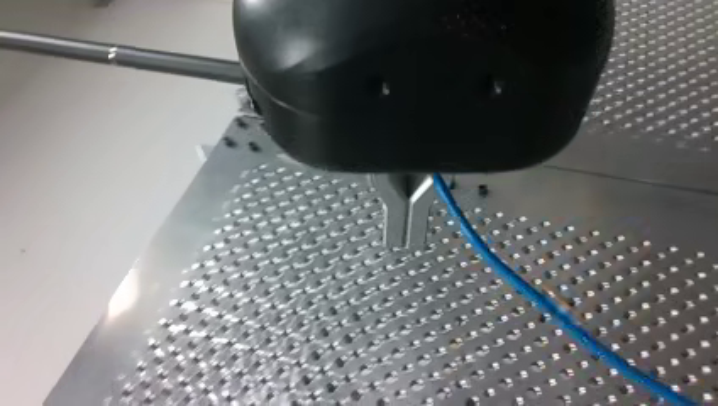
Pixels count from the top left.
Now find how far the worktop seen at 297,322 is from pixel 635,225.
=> ~29.7 centimeters.
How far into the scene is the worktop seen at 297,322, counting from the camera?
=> ~41.8 centimeters.
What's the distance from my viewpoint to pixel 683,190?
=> ~45.7 centimeters.
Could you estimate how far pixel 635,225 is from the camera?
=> ~43.9 centimeters.
